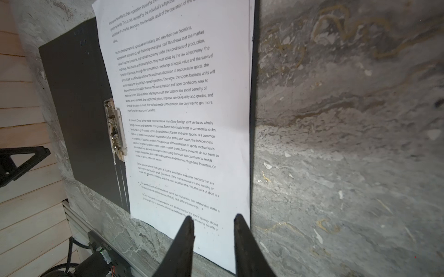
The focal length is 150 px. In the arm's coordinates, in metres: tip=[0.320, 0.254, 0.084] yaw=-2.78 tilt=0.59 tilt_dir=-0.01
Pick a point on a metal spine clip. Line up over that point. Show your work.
Metal spine clip: pixel (116, 129)
Where the gripper would land: (246, 175)
Gap right in the picture ≈ -0.217 m
Gap up in the picture ≈ 0.017 m
Picture right, in the arm's axes = (cos(yaw), sin(yaw)) = (cos(-2.78), sin(-2.78)) = (-0.935, -0.354)
Picture up, in the arm's axes = (-sin(yaw), cos(yaw)) = (0.354, -0.935)
Move = gap right × picture right + gap up × picture up = -0.217 × (-0.935, -0.354) + 0.017 × (0.354, -0.935) = (0.209, 0.061) m
Goal = tip + move = (0.320, 0.254) + (0.209, 0.061) = (0.529, 0.315) m
Distance to move = √(0.209² + 0.061²) = 0.218 m
Lined up already (within 0.02 m)? 0.218 ≥ 0.02, so no
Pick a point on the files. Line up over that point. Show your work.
Files: pixel (179, 120)
Where the gripper would land: (246, 175)
Gap right in the picture ≈ -0.081 m
Gap up in the picture ≈ 0.043 m
Picture right, in the arm's axes = (cos(yaw), sin(yaw)) = (cos(-2.78), sin(-2.78)) = (-0.935, -0.354)
Picture up, in the arm's axes = (-sin(yaw), cos(yaw)) = (0.354, -0.935)
Move = gap right × picture right + gap up × picture up = -0.081 × (-0.935, -0.354) + 0.043 × (0.354, -0.935) = (0.091, -0.012) m
Goal = tip + move = (0.320, 0.254) + (0.091, -0.012) = (0.411, 0.242) m
Distance to move = √(0.091² + (-0.012)²) = 0.092 m
Lined up already (within 0.02 m)? 0.092 ≥ 0.02, so no
